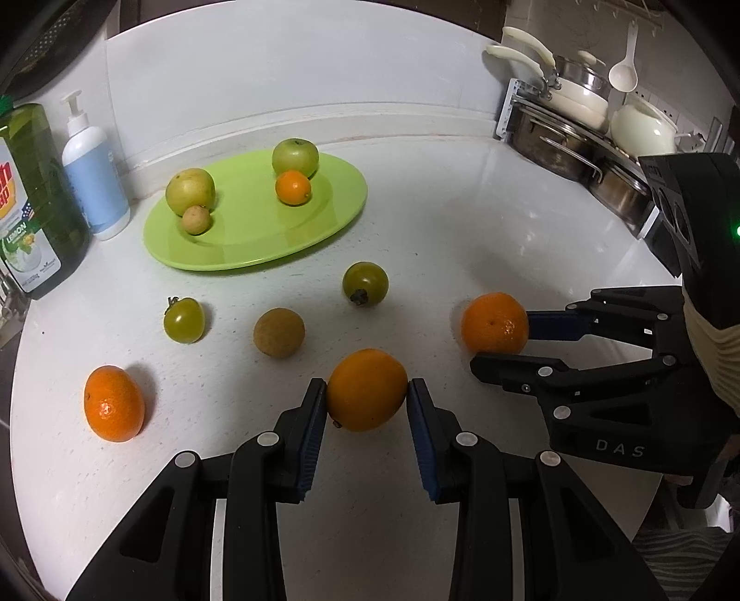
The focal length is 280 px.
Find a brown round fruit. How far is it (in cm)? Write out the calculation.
Position in the image: (278, 333)
Endpoints: (267, 355), (290, 309)
Apparent size = sqrt((290 - 267)**2 + (355 - 309)**2) = 51 px
Real size ~ 2.7 cm
Distance = focal length * real size / apparent size = 280 * 2.7 / 51 = 14.8 cm
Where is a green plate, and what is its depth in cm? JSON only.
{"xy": [296, 230], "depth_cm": 21.1}
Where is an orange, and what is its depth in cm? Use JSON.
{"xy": [367, 391], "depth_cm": 10.5}
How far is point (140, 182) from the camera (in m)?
0.25
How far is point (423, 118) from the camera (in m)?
0.42
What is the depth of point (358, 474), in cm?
12.0
